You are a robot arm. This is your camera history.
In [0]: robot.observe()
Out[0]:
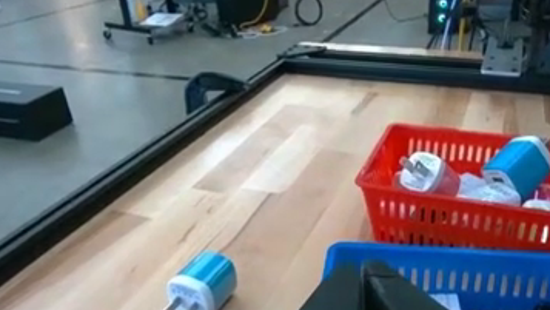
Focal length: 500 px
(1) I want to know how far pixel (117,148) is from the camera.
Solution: 2.54 metres
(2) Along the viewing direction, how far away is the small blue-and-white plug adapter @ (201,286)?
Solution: 0.30 metres
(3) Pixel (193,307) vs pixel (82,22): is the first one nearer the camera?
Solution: yes
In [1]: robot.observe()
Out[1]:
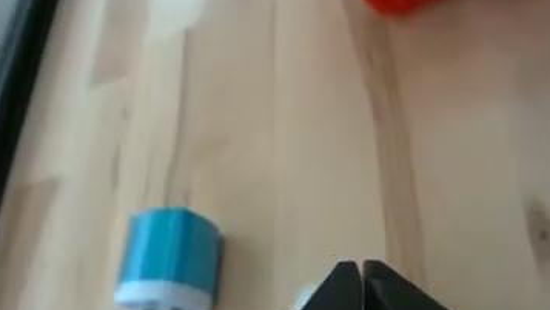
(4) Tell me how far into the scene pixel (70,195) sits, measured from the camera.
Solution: 0.27 metres
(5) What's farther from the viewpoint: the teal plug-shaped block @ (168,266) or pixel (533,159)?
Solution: the teal plug-shaped block @ (168,266)
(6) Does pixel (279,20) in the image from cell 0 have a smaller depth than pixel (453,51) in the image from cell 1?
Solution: no
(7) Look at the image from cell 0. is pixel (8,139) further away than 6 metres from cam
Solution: no
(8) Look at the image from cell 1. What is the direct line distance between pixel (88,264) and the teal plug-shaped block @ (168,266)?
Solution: 0.08 metres
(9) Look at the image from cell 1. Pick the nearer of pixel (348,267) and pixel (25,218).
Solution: pixel (348,267)
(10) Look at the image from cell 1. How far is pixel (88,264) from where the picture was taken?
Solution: 0.24 metres
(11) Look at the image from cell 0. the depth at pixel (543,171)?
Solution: 0.35 metres
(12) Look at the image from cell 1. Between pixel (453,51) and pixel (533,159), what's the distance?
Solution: 0.05 metres
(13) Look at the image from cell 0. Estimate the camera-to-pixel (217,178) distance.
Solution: 0.48 metres
